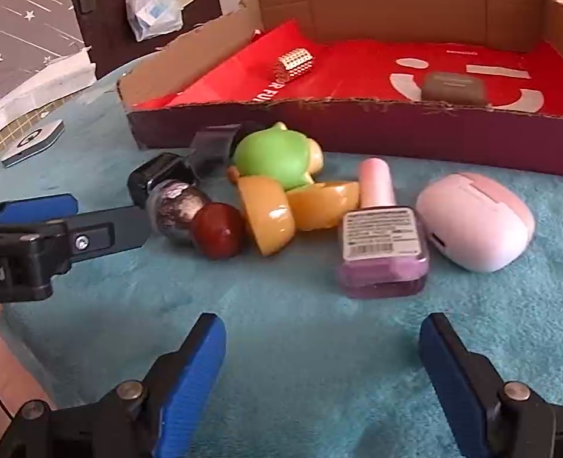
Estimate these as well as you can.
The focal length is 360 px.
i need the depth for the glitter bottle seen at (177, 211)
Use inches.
6.6 in.
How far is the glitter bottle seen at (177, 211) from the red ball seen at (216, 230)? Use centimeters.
2.5 cm.
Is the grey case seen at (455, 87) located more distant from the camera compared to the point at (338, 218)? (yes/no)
Yes.
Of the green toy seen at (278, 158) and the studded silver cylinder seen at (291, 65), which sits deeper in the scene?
The studded silver cylinder.
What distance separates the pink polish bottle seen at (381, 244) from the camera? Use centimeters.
13.1 cm.
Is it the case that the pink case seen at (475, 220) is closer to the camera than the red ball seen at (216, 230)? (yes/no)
Yes.
